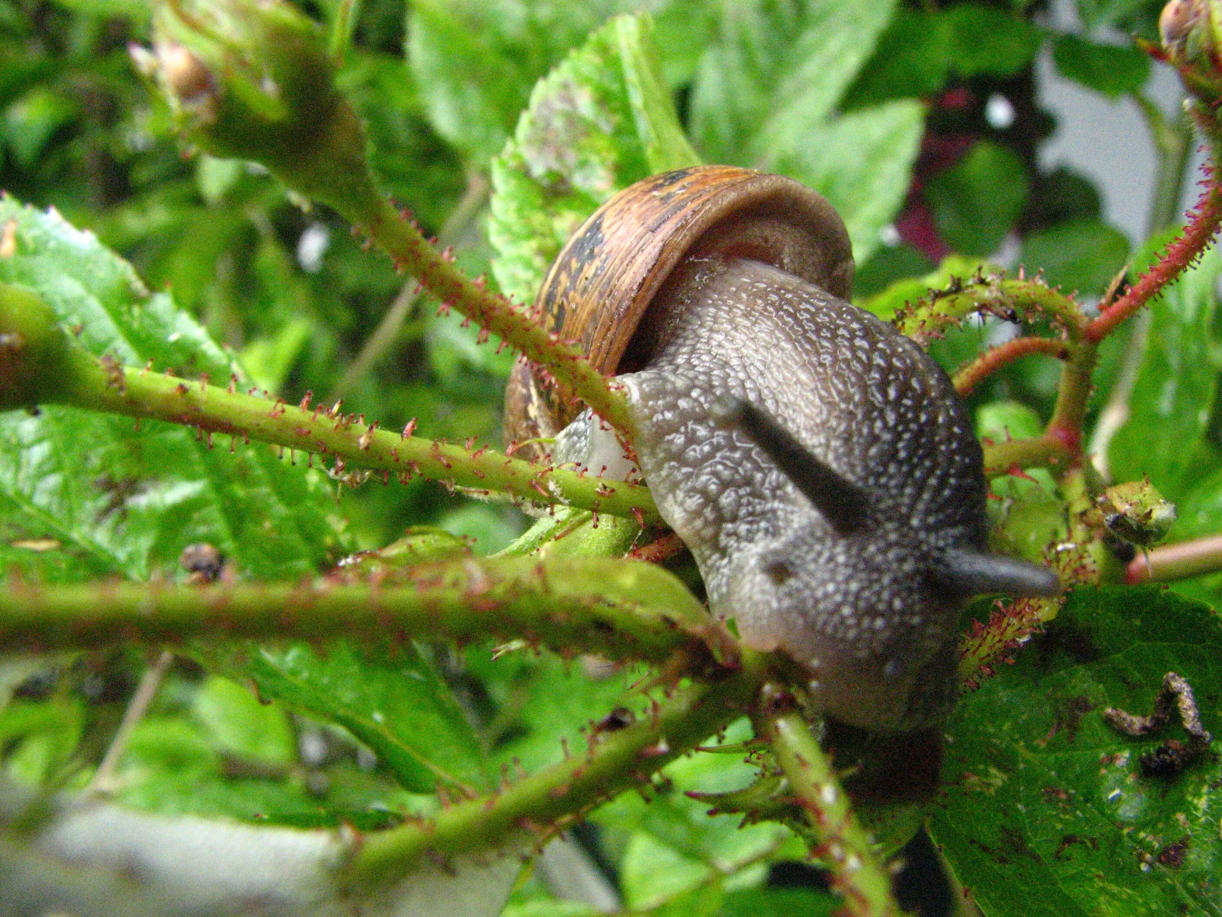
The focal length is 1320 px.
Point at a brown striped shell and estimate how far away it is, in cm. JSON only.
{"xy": [652, 255], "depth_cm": 9.8}
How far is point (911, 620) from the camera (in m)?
0.08
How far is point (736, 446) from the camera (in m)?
0.09
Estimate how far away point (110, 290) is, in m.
0.10
